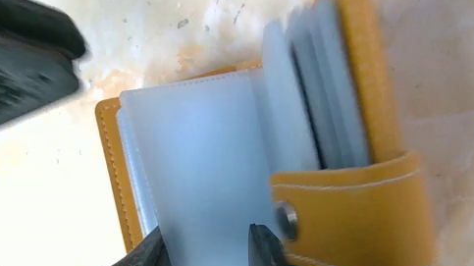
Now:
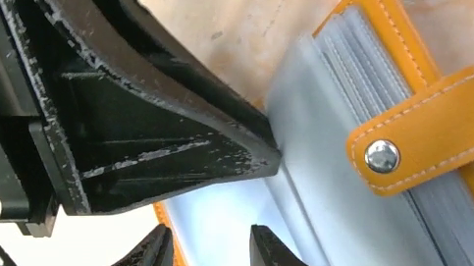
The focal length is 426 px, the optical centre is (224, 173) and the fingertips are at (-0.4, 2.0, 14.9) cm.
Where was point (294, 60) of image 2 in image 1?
[268, 58]
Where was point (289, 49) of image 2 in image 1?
[263, 41]
